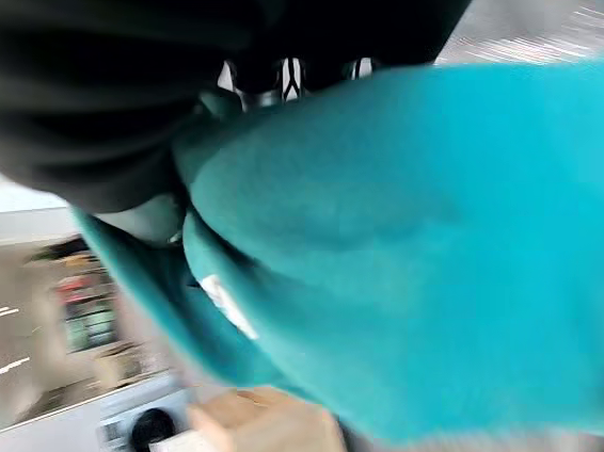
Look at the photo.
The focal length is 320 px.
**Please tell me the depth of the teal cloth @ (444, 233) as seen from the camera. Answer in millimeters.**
Roughly 79 millimeters

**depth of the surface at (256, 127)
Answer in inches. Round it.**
Roughly 3 inches

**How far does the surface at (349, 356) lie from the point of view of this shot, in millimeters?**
Roughly 83 millimeters

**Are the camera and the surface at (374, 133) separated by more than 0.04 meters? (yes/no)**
Yes

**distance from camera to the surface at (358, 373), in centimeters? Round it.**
Roughly 8 centimeters

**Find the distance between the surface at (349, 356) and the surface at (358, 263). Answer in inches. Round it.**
Roughly 1 inch

